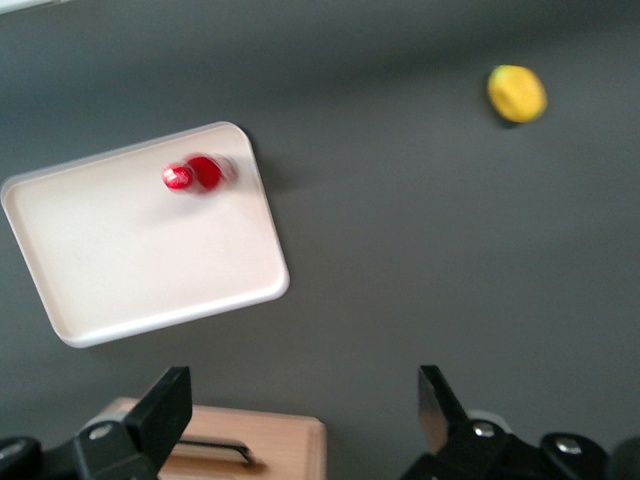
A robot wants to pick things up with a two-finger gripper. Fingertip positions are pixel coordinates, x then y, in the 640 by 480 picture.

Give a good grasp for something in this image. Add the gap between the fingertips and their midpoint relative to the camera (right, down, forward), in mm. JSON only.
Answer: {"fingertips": [[169, 150], [209, 203]], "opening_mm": 78, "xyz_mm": [-163, -76, 467]}

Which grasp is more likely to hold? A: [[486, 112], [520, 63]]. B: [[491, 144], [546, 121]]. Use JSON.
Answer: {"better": "A", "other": "misses"}

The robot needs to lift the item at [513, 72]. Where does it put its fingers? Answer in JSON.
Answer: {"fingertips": [[499, 64], [512, 127]]}

